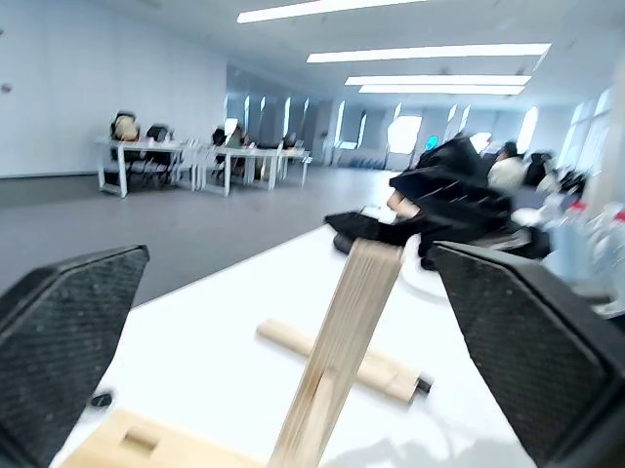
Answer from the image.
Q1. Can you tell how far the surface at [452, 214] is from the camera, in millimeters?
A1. About 209 millimeters.

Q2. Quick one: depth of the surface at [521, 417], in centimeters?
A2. About 6.1 centimeters.

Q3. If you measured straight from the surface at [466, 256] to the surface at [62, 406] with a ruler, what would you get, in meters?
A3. About 0.101 meters.

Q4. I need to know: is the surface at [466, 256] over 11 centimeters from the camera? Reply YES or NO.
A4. NO.

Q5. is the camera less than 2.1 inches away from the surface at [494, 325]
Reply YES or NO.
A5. NO.

